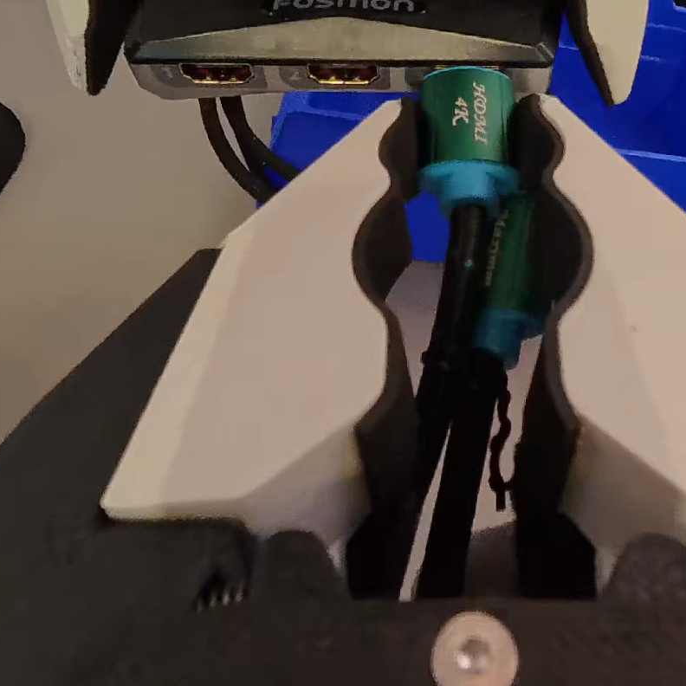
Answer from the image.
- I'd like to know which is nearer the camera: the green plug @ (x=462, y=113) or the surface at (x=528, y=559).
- The green plug @ (x=462, y=113).
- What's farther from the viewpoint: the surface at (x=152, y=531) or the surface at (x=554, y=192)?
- The surface at (x=554, y=192).
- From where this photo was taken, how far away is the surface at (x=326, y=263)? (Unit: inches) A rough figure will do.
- 4 in.
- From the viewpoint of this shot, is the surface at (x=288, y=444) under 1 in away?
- No.
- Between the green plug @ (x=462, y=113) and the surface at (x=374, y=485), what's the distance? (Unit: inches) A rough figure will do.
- 3 in.
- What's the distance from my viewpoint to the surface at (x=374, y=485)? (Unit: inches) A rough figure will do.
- 3 in.
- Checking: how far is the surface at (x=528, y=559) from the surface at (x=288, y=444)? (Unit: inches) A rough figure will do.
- 9 in.
